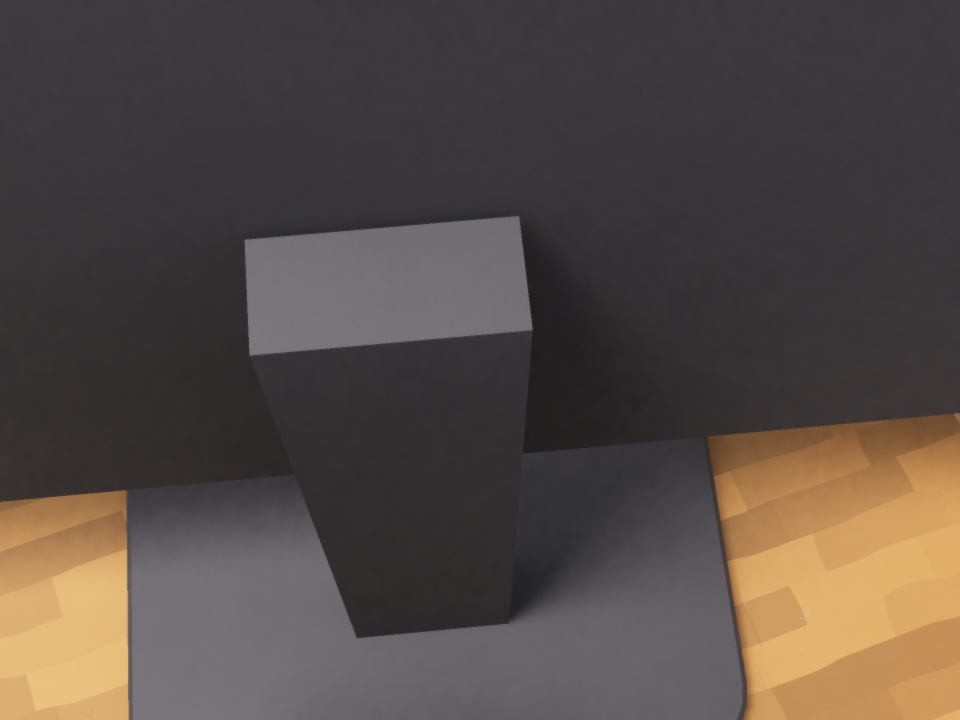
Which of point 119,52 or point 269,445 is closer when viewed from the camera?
point 119,52

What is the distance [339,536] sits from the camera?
0.414 meters

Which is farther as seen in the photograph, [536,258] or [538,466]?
[538,466]

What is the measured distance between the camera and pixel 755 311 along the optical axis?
36.3cm

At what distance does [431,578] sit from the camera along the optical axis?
18.46 inches

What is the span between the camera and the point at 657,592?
0.547m

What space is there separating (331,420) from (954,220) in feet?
0.467

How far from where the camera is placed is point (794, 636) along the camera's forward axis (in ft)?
1.807

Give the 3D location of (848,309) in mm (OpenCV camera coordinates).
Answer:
(90, -12, 368)

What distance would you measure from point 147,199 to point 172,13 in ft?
0.196

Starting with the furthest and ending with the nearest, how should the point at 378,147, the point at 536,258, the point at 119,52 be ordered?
the point at 536,258
the point at 378,147
the point at 119,52

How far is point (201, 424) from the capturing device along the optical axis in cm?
39.8

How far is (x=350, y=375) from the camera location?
305 millimetres

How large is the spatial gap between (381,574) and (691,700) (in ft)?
0.459

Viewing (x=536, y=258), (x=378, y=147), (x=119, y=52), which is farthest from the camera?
(x=536, y=258)

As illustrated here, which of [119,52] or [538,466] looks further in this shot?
[538,466]

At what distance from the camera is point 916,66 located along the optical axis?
266mm

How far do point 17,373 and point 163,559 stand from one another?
209 millimetres

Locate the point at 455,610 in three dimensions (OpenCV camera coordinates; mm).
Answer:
(-8, 86, 514)

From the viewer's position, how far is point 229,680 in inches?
21.06

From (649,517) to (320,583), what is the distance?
0.405 feet

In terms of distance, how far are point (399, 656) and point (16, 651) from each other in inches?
5.55

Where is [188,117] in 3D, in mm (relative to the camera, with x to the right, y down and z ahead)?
(-50, -42, 259)
